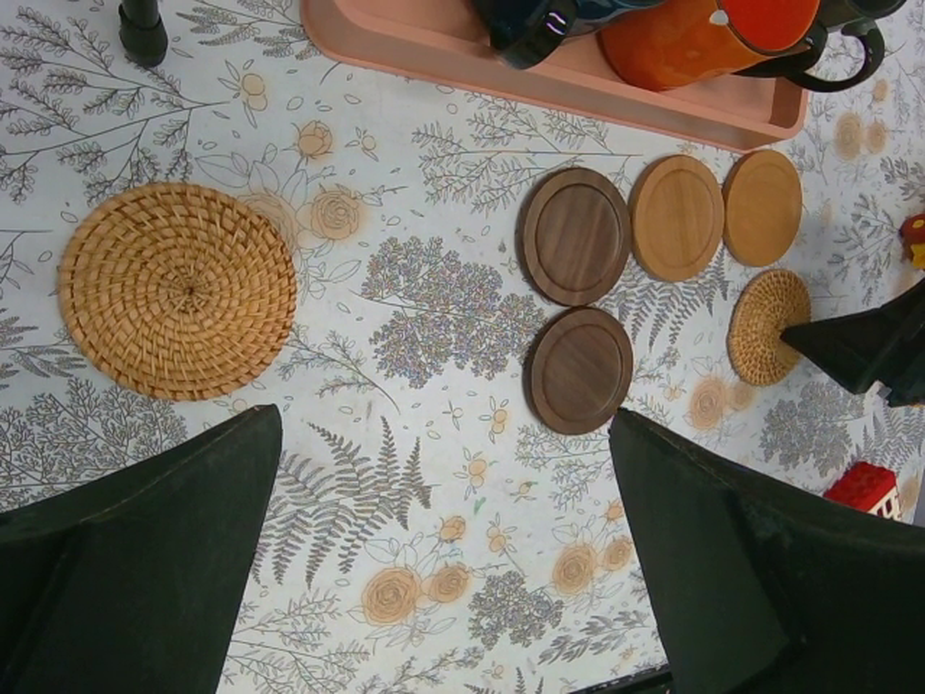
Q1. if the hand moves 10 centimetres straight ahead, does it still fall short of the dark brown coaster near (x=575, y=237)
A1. Yes

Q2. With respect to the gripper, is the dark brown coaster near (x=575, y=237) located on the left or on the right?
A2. Should be right.

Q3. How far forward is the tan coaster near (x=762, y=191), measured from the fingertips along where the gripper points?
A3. About 29.8 centimetres along the axis.

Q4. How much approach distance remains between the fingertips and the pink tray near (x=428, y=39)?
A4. Still 21.4 centimetres.

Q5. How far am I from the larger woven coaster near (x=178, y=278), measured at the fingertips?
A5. Distance is 19.2 centimetres.

